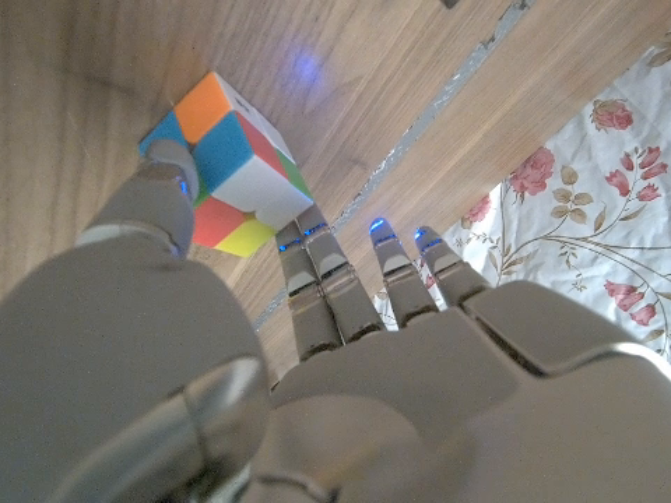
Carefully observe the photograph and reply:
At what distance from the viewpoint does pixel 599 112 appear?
357 mm

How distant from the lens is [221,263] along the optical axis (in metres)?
0.261

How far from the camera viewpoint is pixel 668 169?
30.6 centimetres

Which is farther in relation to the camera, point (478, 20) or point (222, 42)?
point (478, 20)

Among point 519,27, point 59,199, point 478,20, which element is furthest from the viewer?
point 519,27

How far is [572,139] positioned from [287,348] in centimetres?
52.6

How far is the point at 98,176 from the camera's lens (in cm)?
15.7

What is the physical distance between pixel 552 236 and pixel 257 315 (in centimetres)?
38.6

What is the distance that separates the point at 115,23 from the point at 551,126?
0.426 meters

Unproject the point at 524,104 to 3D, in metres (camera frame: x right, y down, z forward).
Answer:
(0.185, -0.132, 0.292)

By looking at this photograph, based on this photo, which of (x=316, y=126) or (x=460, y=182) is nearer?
(x=316, y=126)

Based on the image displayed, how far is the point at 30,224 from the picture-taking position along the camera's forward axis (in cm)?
16.0

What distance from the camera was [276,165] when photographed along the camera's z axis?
127 millimetres

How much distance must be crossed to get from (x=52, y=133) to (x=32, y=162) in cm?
1.6

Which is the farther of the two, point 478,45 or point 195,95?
point 478,45

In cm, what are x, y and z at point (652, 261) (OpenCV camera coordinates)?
(34.9, 1.1, 31.4)

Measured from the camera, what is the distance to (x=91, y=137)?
142 mm

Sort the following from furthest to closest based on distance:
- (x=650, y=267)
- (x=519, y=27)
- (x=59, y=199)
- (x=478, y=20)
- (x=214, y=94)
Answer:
(x=650, y=267) → (x=519, y=27) → (x=478, y=20) → (x=59, y=199) → (x=214, y=94)

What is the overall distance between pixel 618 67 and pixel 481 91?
8.98 inches

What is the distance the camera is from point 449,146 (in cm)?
28.6

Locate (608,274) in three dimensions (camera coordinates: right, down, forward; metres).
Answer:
(0.324, 0.025, 0.342)

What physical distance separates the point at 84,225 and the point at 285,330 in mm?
337

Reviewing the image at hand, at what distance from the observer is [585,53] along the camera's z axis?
0.272 m
